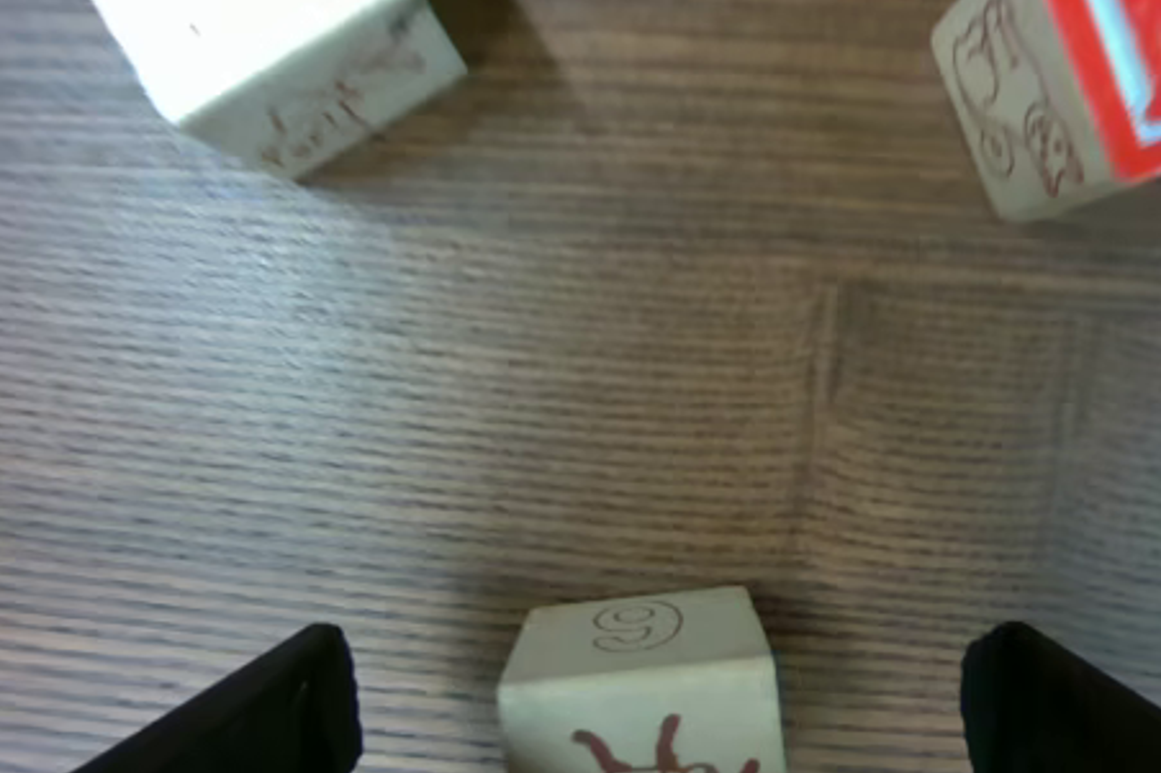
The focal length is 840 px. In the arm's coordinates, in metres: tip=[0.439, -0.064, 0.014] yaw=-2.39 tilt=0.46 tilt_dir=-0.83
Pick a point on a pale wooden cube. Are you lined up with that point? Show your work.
Pale wooden cube: pixel (635, 694)
Going straight down, the gripper lands at: (666, 670)
Gap right in the image ≈ -0.004 m
Gap up in the image ≈ -0.001 m
Image right, in the arm's axes = (cos(yaw), sin(yaw)) = (cos(-2.39), sin(-2.39)) = (-0.731, -0.683)
Image up, in the arm's axes = (-sin(yaw), cos(yaw)) = (0.683, -0.731)
Move = gap right · image right + gap up · image up = -0.004 · (-0.731, -0.683) + (-0.001) · (0.683, -0.731) = (0.002, 0.003) m
New position = tip + move = (0.439, -0.064) + (0.002, 0.003) = (0.441, -0.061) m
Length of the move = √(0.002² + 0.003²) = 0.004 m
Lined up (within 0.02 m)? 0.004 < 0.02, so yes
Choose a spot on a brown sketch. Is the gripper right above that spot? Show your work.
Brown sketch: pixel (1000, 88)
Going straight down, the gripper lands at: (666, 670)
Gap right in the image ≈ 0.042 m
Gap up in the image ≈ 0.070 m
Image right, in the arm's axes = (cos(yaw), sin(yaw)) = (cos(-2.39), sin(-2.39)) = (-0.731, -0.683)
Image up, in the arm's axes = (-sin(yaw), cos(yaw)) = (0.683, -0.731)
Move = gap right · image right + gap up · image up = 0.042 · (-0.731, -0.683) + 0.070 · (0.683, -0.731) = (0.017, -0.080) m
New position = tip + move = (0.439, -0.064) + (0.017, -0.080) = (0.456, -0.144) m
Length of the move = √(0.017² + (-0.080)²) = 0.082 m
Lined up (within 0.02 m)? 0.082 ≥ 0.02, so no
